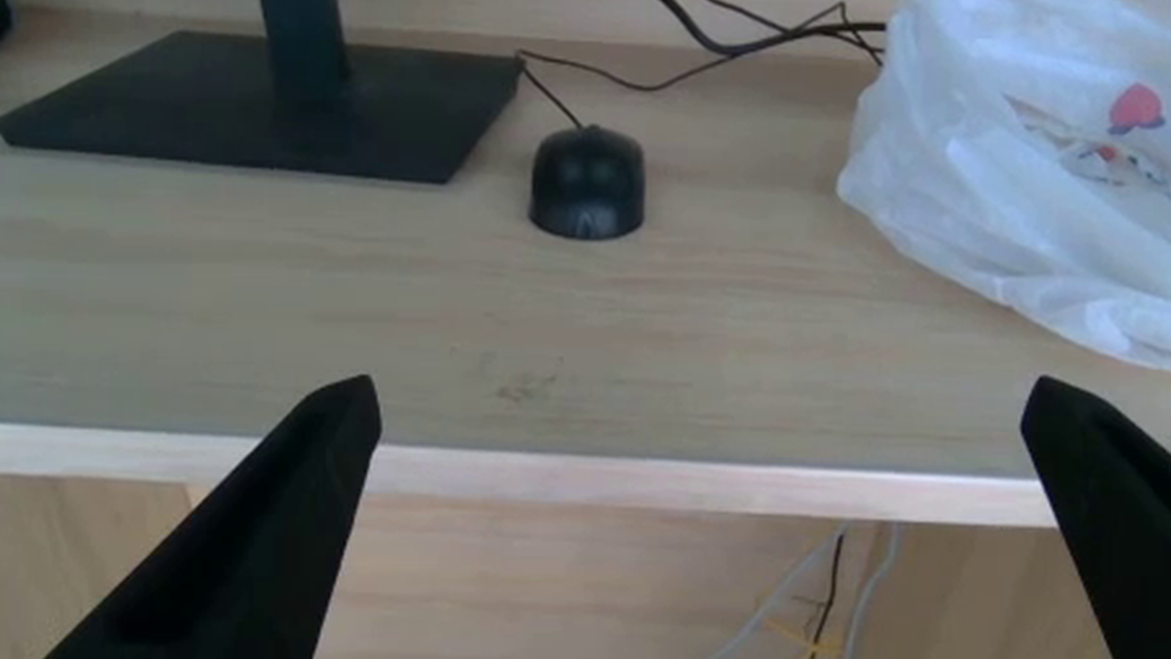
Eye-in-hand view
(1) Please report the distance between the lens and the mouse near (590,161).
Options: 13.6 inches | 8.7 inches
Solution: 13.6 inches
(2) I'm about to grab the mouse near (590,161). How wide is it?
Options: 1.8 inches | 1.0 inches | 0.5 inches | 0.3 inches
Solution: 1.8 inches
